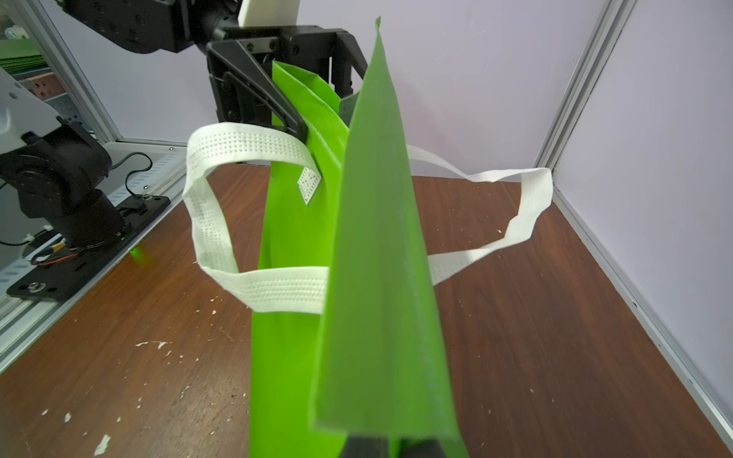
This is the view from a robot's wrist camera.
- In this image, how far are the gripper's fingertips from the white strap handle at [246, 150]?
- approximately 10.9 cm
